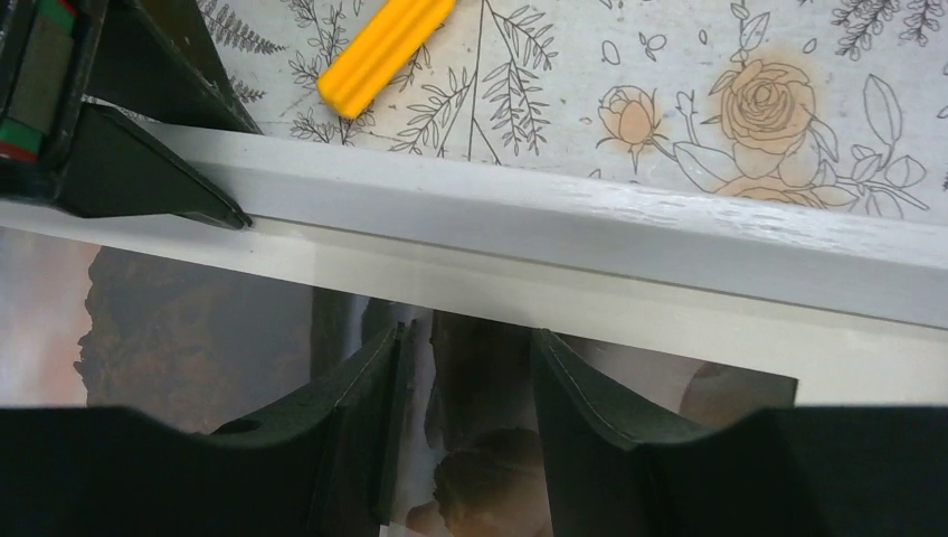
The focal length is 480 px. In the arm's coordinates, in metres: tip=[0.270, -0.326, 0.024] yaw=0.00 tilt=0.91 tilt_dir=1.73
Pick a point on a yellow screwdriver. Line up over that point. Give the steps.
Yellow screwdriver: at (399, 39)
Going straight down, the gripper lands at: (475, 330)
Error right in the image ~ -0.022 m
Error up in the image ~ 0.093 m
Image right, in the arm's axes = (cos(yaw), sin(yaw)) = (cos(0.00), sin(0.00)) = (1.000, 0.000)
Image up, in the arm's axes = (-sin(yaw), cos(yaw)) = (0.000, 1.000)
Move = error right * image right + error up * image up = -0.022 * (1.000, 0.000) + 0.093 * (0.000, 1.000) = (-0.022, 0.093) m
New position = tip + move = (0.270, -0.326) + (-0.022, 0.093) = (0.248, -0.233) m
Length of the move = sqrt((-0.022)**2 + 0.093**2) = 0.096 m
Lined up before the move (within 0.02 m)? 0.096 >= 0.02, so no
